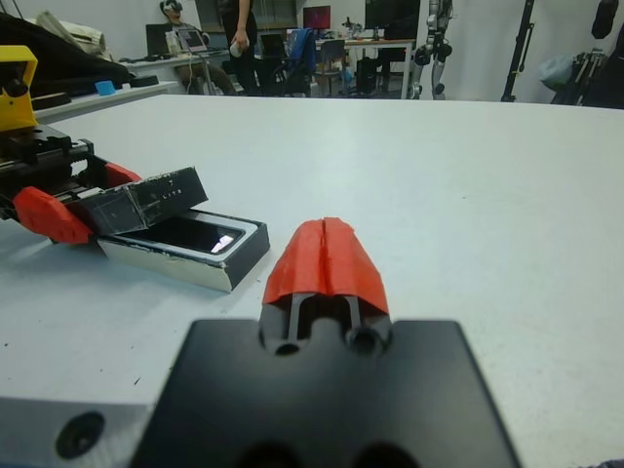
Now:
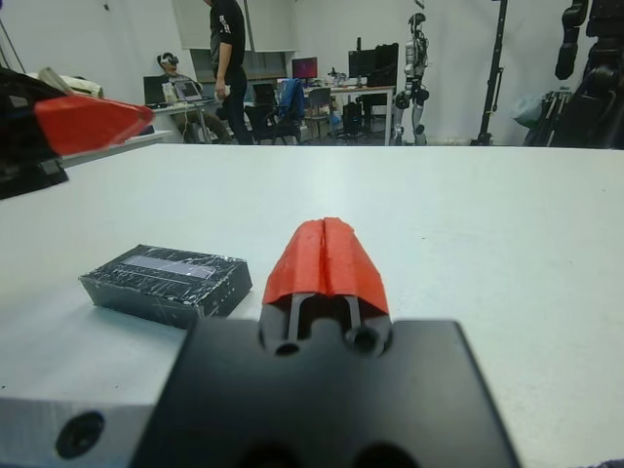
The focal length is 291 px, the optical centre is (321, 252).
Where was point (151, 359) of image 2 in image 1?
[168, 317]
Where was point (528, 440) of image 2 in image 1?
[592, 417]
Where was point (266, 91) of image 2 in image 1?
[274, 42]
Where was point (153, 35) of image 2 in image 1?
out of view
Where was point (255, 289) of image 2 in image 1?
[273, 249]
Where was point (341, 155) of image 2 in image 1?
[361, 110]
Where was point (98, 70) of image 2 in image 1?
[98, 18]
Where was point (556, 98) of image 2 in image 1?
[587, 61]
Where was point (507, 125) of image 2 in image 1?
[533, 87]
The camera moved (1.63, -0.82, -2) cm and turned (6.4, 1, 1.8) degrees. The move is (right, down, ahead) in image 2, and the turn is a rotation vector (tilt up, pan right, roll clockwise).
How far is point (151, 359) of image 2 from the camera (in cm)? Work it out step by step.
In image 1: (168, 317)
Lens distortion: small
Corrected for the turn = (168, 317) rotated by (-6.4, -1, -1.8) degrees = (159, 358)
Shift in x = 159 − 151 = 8 px, too small to triangulate
Depth by eye ≈ 17.7 cm
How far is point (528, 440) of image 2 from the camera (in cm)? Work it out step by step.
In image 1: (592, 417)
Lens distortion: too large to triangulate
Depth by eye ≈ 12.4 cm
